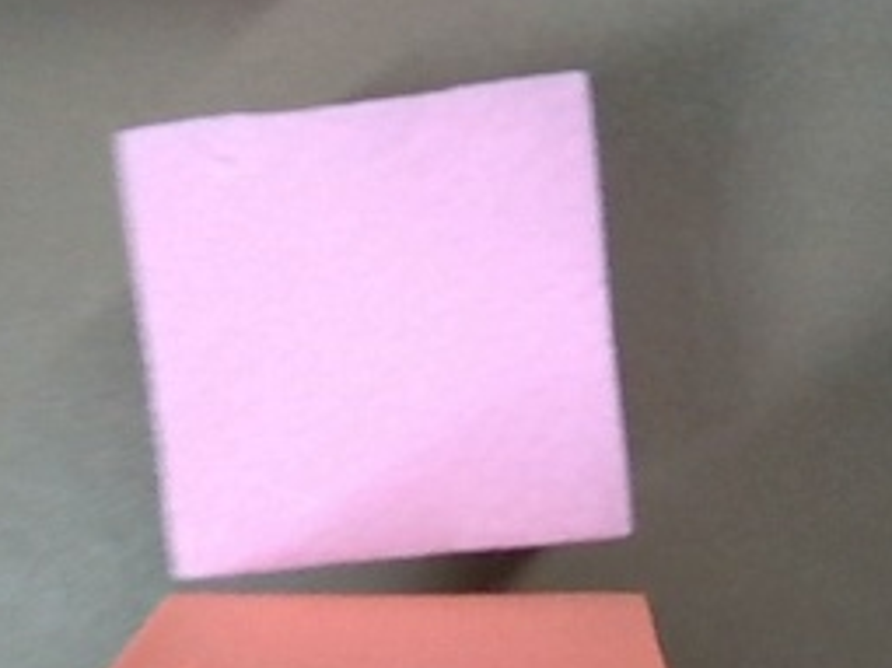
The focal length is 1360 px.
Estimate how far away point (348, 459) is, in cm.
17.5
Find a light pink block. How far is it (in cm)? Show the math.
Position in the image: (369, 281)
Edges: (147, 358), (606, 303)
Span in pixels = sqrt((606 - 147)^2 + (358 - 303)^2) = 462 px
Real span ≈ 5.9 cm
Distance = focal length * real span / span in pixels = 1360 * 5.9 / 462 = 17.4 cm
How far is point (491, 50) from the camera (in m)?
0.229
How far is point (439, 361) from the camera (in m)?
0.173
